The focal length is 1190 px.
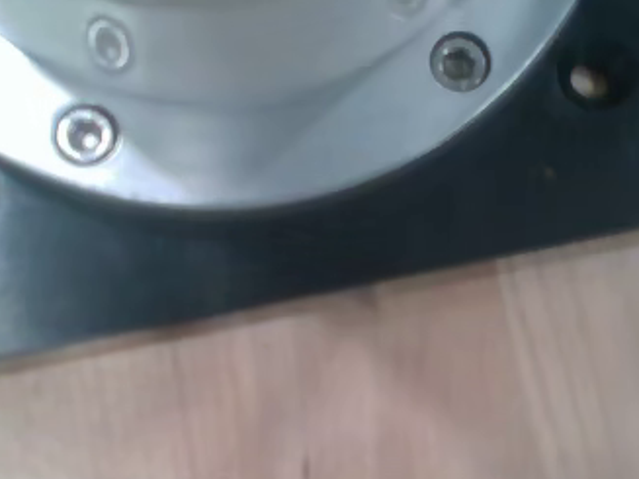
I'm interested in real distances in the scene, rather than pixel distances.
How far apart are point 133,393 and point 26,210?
31mm

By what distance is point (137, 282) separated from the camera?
178 mm

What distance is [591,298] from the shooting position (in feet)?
0.591

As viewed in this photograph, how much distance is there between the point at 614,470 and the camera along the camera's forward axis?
17.6cm

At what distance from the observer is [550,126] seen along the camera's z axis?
7.08 inches

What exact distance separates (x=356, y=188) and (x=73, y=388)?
52 millimetres

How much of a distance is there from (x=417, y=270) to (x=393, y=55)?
32 mm

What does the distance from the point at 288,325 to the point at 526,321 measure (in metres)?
0.036

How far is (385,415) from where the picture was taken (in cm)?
17.8

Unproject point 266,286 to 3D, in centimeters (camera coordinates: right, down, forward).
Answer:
(-0.8, 0.7, 17.7)

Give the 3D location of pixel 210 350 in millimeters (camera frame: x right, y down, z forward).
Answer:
(-16, 17, 180)

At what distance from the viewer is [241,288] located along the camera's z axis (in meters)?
0.177

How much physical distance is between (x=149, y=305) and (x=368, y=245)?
34 mm

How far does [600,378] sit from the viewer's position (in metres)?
0.178

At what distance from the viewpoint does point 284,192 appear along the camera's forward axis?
0.551ft

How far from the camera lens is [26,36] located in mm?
167

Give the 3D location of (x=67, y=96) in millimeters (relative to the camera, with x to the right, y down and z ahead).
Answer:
(-35, -20, 170)

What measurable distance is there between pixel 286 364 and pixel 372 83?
0.044 m
